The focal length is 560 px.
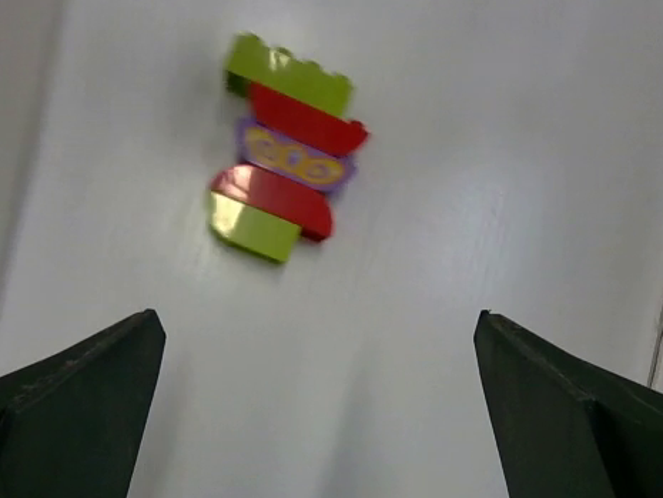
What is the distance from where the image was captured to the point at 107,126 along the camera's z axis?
286 millimetres

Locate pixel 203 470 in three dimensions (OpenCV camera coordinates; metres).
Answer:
(-0.064, 0.111, 0.278)

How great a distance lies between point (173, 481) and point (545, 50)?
320mm

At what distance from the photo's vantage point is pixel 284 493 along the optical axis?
0.284 meters

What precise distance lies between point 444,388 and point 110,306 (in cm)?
18.0

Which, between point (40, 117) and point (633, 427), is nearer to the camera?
point (633, 427)

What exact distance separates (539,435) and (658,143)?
0.311 meters

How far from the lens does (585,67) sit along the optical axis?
0.341 metres

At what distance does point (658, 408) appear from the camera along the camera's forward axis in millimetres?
81

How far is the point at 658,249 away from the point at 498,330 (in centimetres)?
26.5

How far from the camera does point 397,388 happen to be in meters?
0.300

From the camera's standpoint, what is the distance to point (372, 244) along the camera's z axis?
1.000 ft

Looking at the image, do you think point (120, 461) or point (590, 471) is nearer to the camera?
point (590, 471)

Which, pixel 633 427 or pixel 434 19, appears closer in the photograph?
pixel 633 427

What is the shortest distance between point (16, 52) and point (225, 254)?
12.9cm

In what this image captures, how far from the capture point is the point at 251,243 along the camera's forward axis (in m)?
0.265

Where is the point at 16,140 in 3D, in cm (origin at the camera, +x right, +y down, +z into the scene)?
(-14.7, -5.0, 26.2)

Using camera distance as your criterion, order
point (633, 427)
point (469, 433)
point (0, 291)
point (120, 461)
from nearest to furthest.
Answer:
point (633, 427), point (120, 461), point (0, 291), point (469, 433)

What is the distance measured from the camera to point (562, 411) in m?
0.092

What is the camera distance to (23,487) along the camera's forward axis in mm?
87

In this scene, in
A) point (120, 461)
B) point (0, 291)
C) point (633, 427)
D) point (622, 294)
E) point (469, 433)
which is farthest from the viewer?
point (622, 294)

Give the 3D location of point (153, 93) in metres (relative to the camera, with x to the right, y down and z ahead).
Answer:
(-0.092, -0.080, 0.292)

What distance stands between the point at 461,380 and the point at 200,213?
167 millimetres
